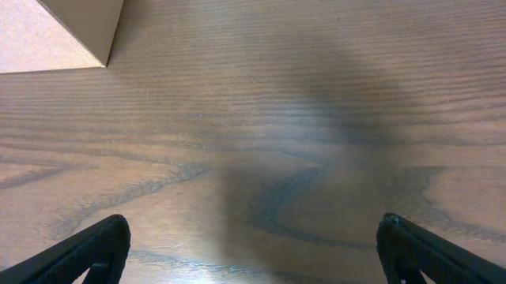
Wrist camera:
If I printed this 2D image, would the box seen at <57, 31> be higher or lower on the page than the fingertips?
higher

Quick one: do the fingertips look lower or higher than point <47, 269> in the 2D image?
higher

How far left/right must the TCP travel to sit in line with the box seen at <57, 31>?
left: 14.5 cm

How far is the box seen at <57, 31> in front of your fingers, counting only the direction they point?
approx. 13.3 cm

